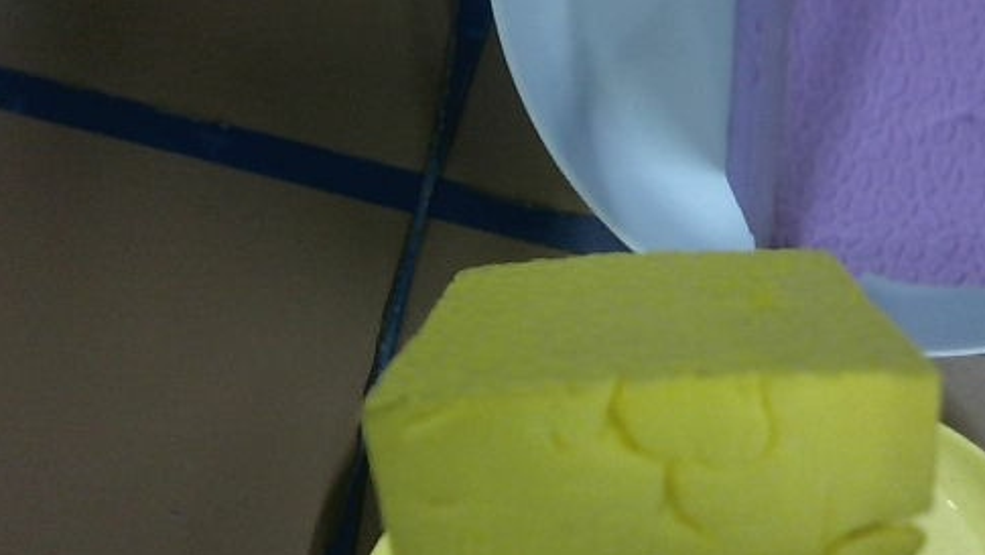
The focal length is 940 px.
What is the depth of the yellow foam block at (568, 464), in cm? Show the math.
Actual size ≈ 6.1 cm
Edges: (370, 464), (935, 464)
Size in pixels = 935 - 370 = 565 px
Distance from the camera = focal length * actual size / size in pixels = 940 * 6.1 / 565 = 10.1 cm
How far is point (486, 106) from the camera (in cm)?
22.7
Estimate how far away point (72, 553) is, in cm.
26.0
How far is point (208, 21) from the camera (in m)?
0.225
